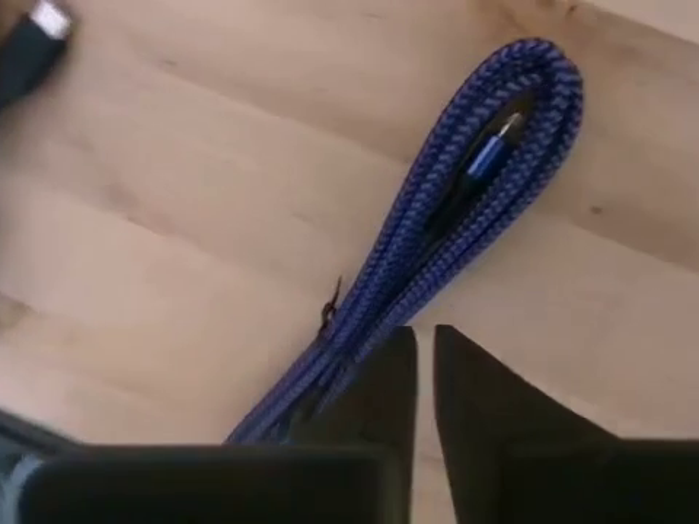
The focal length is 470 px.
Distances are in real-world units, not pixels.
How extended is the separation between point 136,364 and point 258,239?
0.241 ft

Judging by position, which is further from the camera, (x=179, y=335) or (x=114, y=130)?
(x=179, y=335)

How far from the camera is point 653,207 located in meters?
0.11

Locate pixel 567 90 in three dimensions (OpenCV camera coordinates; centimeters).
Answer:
(4.7, -3.7, 9.8)

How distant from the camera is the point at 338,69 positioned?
0.385 feet

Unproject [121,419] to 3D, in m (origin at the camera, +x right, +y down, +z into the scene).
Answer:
(-0.088, 0.061, 0.187)

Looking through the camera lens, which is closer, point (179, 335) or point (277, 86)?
point (277, 86)

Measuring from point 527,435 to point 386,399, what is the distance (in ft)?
0.07

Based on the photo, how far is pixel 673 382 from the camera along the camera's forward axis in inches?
5.00

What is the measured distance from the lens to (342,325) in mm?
132

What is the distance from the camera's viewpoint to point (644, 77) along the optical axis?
102mm

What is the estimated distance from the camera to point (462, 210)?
4.47 inches

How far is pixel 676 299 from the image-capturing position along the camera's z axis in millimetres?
118

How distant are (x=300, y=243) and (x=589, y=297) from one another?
8.2 centimetres

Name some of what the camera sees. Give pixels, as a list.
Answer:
- blue cable (427, 232)

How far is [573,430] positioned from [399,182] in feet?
0.26

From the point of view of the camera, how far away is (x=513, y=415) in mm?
64

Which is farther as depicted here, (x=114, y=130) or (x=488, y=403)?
(x=114, y=130)
